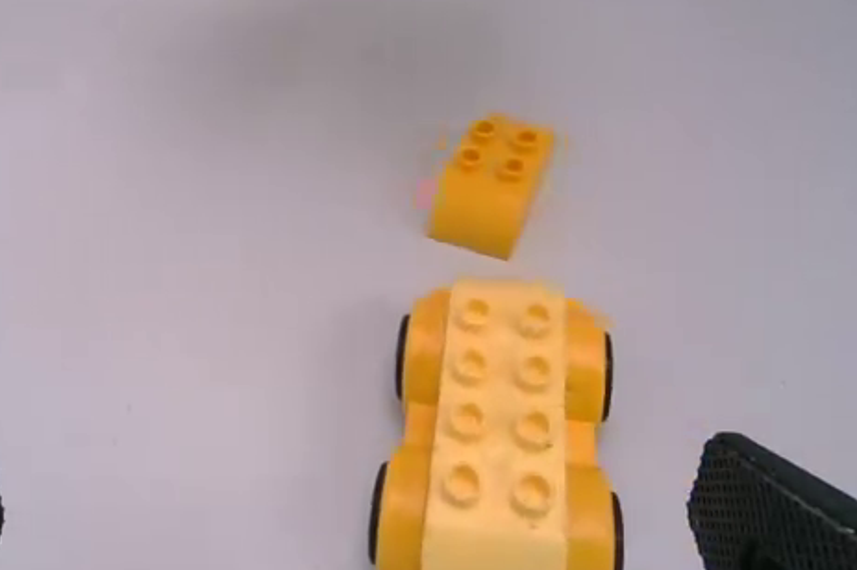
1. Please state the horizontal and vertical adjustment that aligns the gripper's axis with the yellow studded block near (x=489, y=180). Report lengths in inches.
2.0 in to the right, then 1.2 in down
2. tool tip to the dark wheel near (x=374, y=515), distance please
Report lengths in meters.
0.095 m
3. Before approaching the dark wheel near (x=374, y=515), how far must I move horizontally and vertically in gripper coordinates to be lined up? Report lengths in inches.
0.3 in to the right, then 2.9 in down
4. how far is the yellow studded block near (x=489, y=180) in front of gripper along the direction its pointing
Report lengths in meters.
0.167 m
